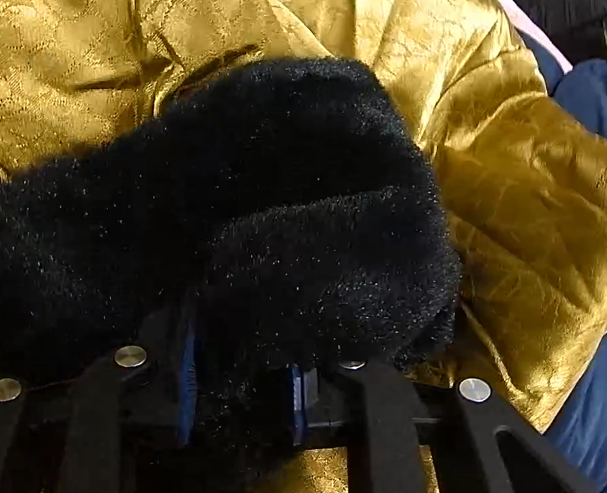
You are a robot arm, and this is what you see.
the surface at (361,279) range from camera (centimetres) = 9.2
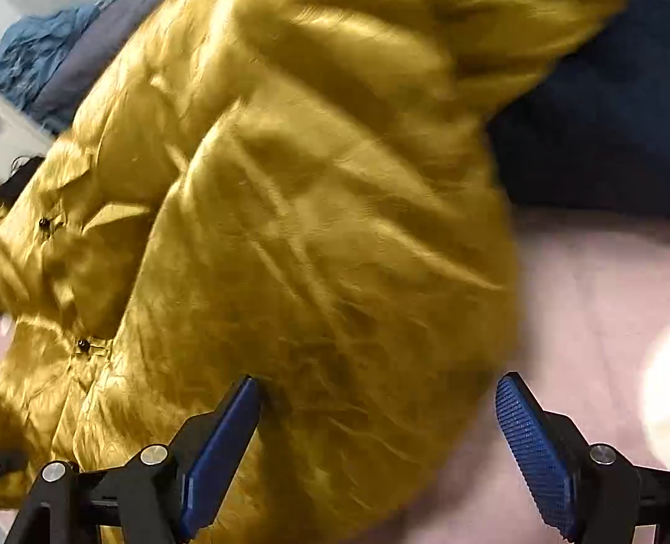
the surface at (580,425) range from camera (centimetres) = 12.0
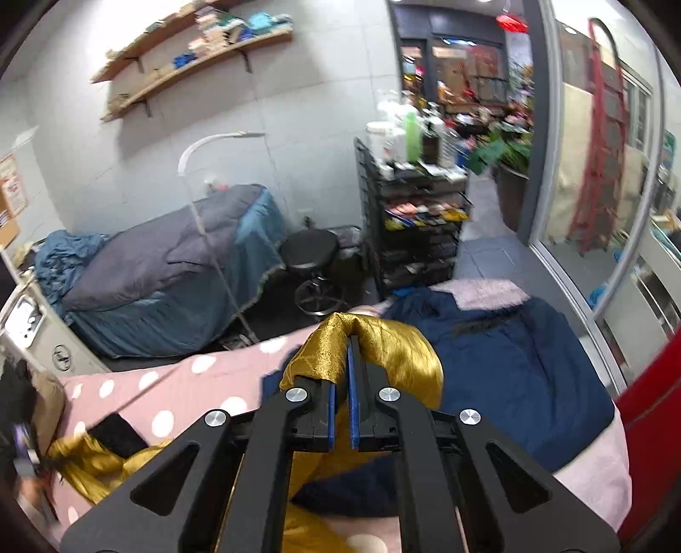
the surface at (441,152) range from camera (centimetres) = 84.4
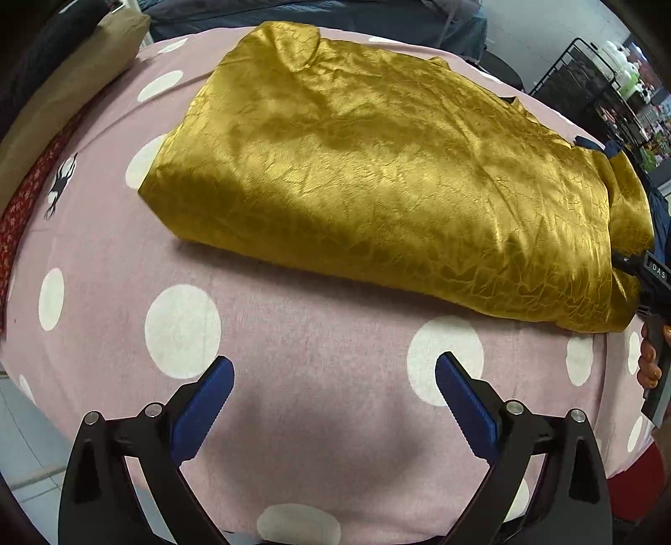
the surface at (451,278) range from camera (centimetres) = 14.8
